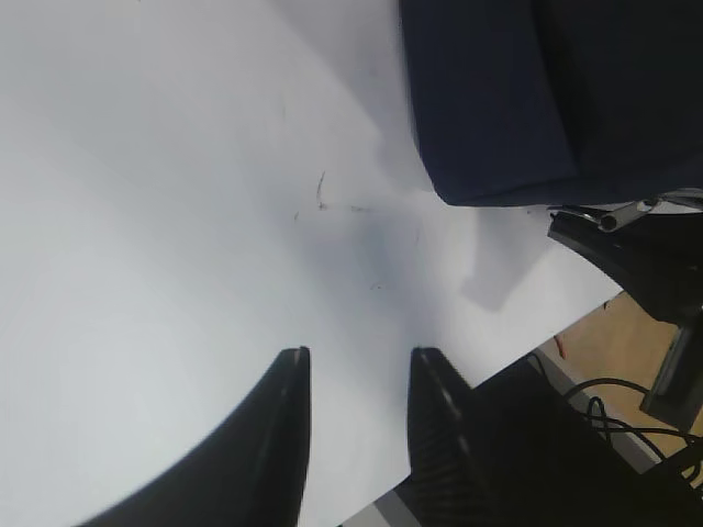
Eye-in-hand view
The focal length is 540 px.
The camera's distance to point <571, 400> comes out to 74.9 centimetres.
Comparing how far point <568, 357> and point <338, 426> are from the camera, the farther is point <568, 357>.
The z-distance from the camera to point <95, 368> is 27.5 centimetres.
In this image, the depth of point <223, 48> is roughly 27.4 centimetres.
